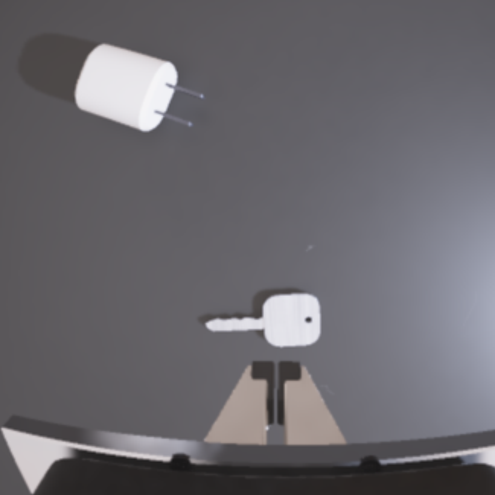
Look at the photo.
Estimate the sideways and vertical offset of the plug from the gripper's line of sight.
left 2.3 in / up 3.7 in
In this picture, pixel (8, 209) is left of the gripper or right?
left
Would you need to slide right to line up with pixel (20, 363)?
no
